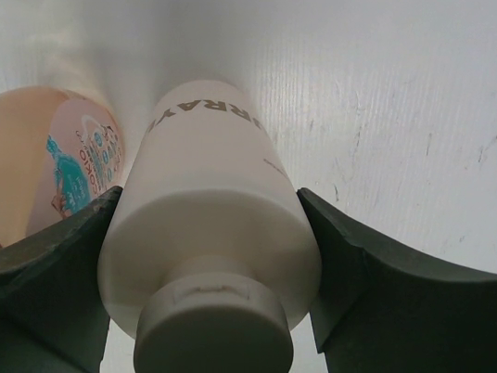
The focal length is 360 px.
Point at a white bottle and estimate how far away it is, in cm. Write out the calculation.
Position in the image: (210, 237)
Endpoints: (110, 227), (309, 225)
Size in pixels = sqrt((309 - 110)**2 + (227 - 225)**2) = 199 px
Actual size ~ 5.7 cm
Distance from the camera = focal length * actual size / size in pixels = 360 * 5.7 / 199 = 10.3 cm
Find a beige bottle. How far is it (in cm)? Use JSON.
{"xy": [35, 152], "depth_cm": 13.3}
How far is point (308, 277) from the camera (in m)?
0.106
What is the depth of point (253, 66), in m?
0.222
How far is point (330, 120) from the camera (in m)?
0.233
